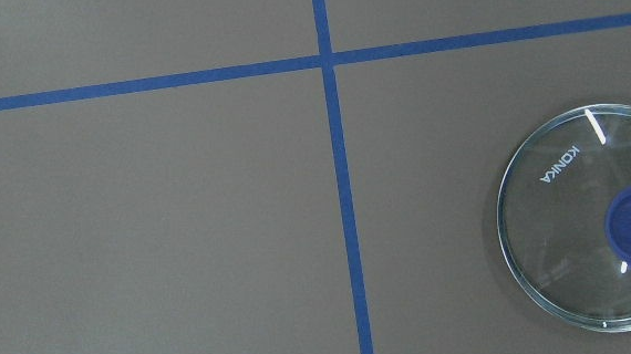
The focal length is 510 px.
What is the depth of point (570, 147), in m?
0.403
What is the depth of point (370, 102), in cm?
41.5
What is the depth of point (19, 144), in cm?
42.5
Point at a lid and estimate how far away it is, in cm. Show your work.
Location: (566, 188)
Edges: (564, 113), (564, 320)
Apparent size = 320 - 113 = 207 px
True size ≈ 16.0 cm
Depth = focal length · true size / apparent size = 510 · 16.0 / 207 = 39.4 cm
